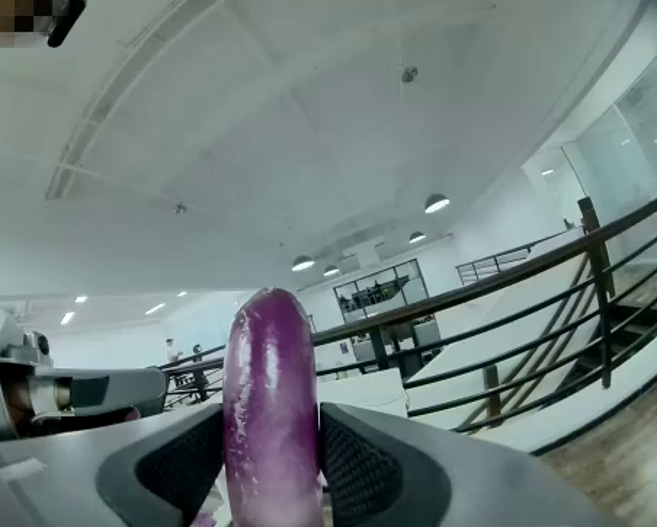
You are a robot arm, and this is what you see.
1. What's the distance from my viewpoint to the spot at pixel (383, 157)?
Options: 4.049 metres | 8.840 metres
4.049 metres
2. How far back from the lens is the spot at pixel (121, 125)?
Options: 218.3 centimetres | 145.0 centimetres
145.0 centimetres
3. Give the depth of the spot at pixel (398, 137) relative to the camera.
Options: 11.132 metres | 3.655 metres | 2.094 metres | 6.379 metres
3.655 metres
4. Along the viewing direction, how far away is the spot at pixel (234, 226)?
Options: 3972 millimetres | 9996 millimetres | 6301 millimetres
3972 millimetres
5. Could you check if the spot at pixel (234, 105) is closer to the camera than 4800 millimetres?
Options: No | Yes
Yes
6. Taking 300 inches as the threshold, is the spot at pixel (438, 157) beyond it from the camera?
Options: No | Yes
No
